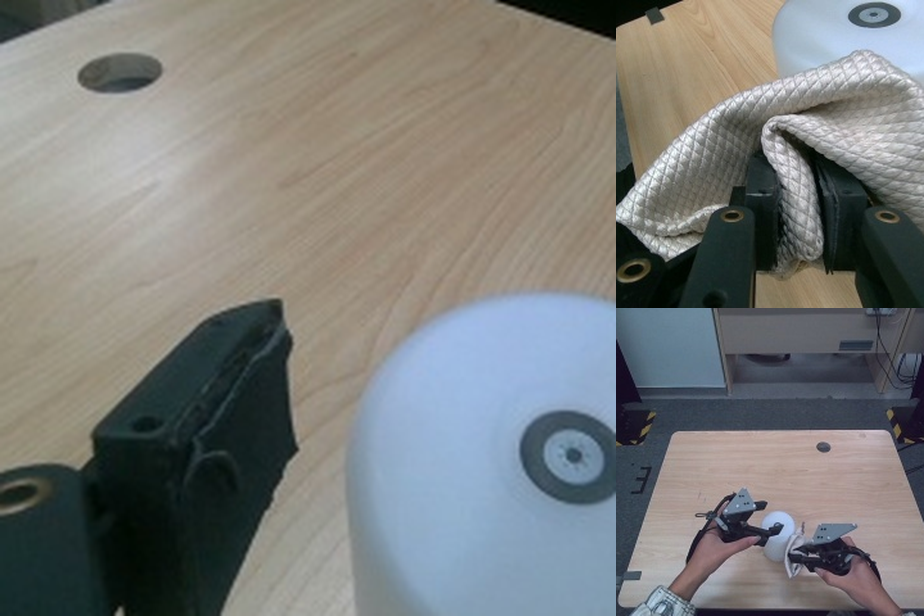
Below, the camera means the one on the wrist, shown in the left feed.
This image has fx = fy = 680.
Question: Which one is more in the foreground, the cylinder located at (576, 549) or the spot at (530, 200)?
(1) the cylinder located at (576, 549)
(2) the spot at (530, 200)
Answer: (1)

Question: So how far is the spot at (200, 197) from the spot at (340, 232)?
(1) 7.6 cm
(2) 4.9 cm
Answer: (1)

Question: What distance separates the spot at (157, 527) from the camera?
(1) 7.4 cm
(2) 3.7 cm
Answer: (1)

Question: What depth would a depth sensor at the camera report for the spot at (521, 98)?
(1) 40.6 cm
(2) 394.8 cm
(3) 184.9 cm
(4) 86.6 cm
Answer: (1)

